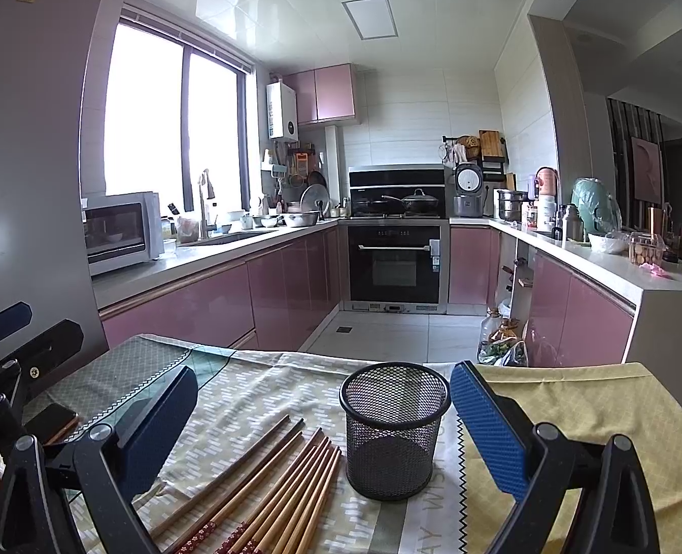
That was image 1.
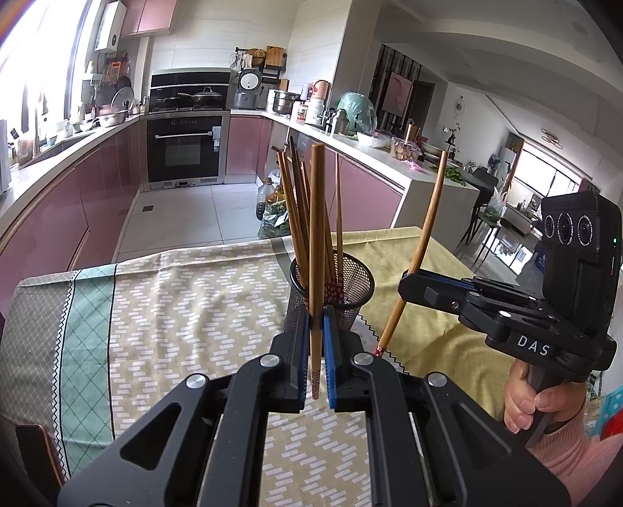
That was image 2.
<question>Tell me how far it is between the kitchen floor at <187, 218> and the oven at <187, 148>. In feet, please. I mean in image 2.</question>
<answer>approximately 2.6 ft</answer>
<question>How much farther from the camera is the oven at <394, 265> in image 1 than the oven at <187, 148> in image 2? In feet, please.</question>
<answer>2.0 ft</answer>
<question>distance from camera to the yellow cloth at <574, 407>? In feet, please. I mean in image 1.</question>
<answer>approximately 0.9 ft</answer>
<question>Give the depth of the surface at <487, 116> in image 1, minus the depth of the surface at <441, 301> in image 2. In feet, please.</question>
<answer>7.7 ft</answer>
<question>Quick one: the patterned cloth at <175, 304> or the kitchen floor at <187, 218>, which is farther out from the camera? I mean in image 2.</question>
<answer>the kitchen floor</answer>
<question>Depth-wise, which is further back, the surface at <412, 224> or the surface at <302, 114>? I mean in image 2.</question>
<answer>the surface at <302, 114></answer>
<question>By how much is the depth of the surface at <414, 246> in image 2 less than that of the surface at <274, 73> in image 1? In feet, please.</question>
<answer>6.3 ft</answer>
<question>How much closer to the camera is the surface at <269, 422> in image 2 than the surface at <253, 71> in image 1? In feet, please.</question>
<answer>6.5 ft</answer>
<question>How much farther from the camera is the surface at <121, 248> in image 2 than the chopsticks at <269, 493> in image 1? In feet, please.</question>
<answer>3.4 ft</answer>
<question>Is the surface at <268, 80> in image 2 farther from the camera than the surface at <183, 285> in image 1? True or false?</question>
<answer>true</answer>
